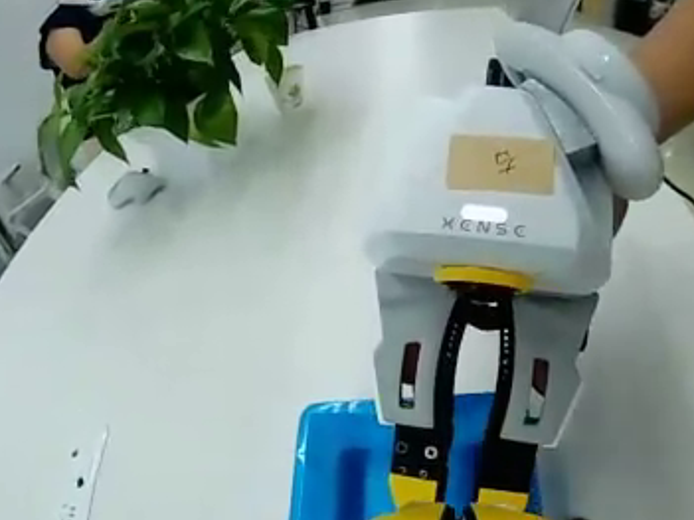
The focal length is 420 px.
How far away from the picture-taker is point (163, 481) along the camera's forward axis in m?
0.262

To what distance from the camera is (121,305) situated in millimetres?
437

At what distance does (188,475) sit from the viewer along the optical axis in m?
0.262

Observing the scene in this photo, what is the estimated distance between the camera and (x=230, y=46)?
0.480 meters

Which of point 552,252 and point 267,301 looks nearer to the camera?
point 552,252

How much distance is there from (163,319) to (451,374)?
33.2cm

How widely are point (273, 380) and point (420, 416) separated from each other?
17.5 cm

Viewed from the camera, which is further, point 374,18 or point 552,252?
point 374,18

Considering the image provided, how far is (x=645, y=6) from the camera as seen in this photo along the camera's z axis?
11.147 feet

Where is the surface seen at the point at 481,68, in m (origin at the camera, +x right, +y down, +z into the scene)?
(0.240, -0.387, 0.735)

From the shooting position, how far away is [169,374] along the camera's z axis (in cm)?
33.8

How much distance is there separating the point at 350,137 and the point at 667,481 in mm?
547

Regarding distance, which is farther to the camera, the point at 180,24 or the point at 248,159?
the point at 248,159

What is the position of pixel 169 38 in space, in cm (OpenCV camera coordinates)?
(-22.1, -25.6, 40.5)

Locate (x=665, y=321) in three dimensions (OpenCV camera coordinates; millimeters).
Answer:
(238, 41, 246)

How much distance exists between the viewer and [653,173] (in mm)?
79

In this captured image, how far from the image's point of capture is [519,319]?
14.0 cm

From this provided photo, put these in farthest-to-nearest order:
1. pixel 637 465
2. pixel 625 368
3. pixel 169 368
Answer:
pixel 169 368, pixel 625 368, pixel 637 465

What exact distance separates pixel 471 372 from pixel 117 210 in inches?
25.34

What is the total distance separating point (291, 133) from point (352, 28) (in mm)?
936

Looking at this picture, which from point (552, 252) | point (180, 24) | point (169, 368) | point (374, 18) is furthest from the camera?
point (374, 18)

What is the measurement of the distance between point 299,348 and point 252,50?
397 millimetres

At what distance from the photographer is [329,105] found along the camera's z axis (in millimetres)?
711
